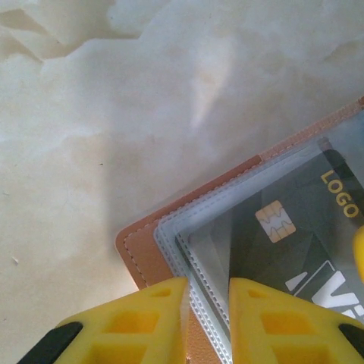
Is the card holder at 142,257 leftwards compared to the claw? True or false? true
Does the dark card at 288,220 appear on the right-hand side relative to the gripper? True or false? true
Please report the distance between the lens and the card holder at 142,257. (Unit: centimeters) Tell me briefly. Roughly 9.7 cm.
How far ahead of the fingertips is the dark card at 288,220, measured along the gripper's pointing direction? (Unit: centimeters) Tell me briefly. Still 2.4 cm.
